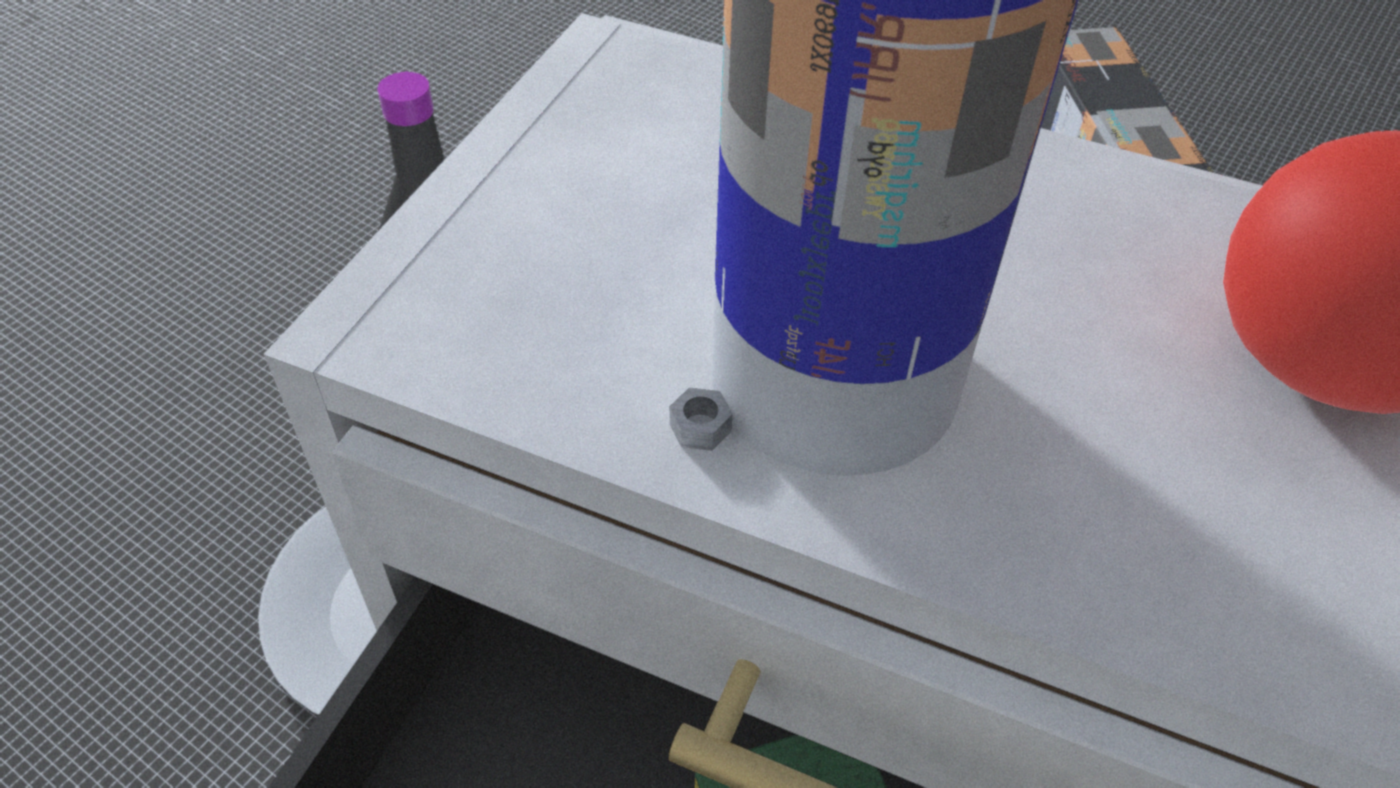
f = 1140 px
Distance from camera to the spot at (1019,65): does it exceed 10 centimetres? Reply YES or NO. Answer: YES
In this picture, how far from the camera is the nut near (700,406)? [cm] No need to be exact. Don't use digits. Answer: Thirty-four centimetres
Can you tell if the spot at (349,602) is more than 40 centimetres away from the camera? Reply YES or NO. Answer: YES
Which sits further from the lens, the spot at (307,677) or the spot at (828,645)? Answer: The spot at (307,677)
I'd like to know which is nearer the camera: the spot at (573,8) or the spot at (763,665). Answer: The spot at (763,665)
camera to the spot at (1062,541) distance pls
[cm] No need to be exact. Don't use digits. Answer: Thirty-one centimetres
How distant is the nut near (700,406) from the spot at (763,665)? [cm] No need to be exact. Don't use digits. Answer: Eight centimetres
